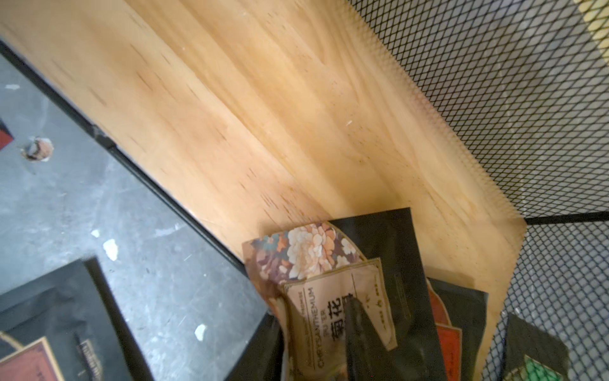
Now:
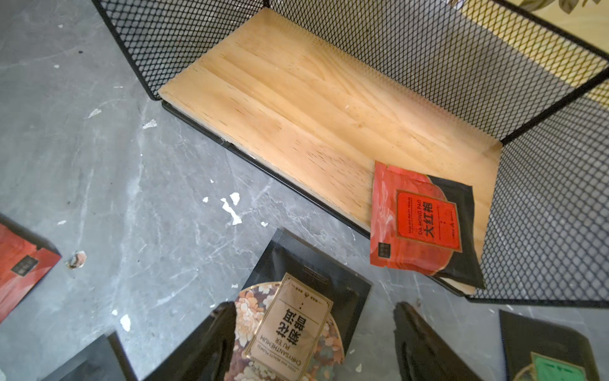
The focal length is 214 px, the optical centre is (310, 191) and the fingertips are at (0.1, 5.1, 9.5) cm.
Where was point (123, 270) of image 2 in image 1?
[109, 180]
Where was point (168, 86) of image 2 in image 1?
out of view
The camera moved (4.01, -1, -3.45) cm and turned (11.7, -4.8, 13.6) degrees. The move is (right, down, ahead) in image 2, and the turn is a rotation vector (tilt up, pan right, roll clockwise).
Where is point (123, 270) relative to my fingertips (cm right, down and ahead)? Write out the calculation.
Match in image 1: (109, 180)
Lens distortion: small
With the camera's turn undone = (109, 180) rotated by (-11.7, 4.8, -13.6) degrees = (143, 267)
Disparity in x = 143 - 123 = 20 px
Pixels from centre = 143 - 310 = -167 px
Depth = (focal length * move right - pixels from centre * move ahead) / disparity = (214 * 4.01 - (-167) * (-3.45)) / 20 = (858.14 - 576.15) / 20 = 281.99 / 20 = 14.1 cm
Right of the camera ~ -12.4 cm
Down from the camera ~ 4.8 cm
From the fingertips = (right, down, depth) - fingertips = (-12.4, 4.8, 14.1) - (0.1, 5.1, 9.5) = (-12.5, -0.3, 4.6) cm
Between the fingers? no
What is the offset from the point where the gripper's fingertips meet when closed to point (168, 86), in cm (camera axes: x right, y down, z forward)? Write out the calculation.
Match in image 1: out of view, so can't triangulate
Depth by eye ~ 18.1 cm
Right of the camera ~ -12.1 cm
Down from the camera ~ -8.3 cm
From the fingertips = (right, down, depth) - fingertips = (-12.1, -8.3, 18.1) - (0.1, 5.1, 9.5) = (-12.2, -13.4, 8.6) cm
Between the fingers? no
